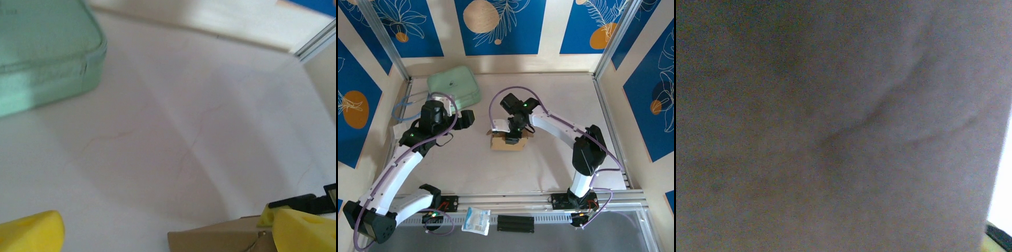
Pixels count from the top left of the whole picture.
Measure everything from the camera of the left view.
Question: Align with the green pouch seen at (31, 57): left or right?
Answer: Left, judging by the image.

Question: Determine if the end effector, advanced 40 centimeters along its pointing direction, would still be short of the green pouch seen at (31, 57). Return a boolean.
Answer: false

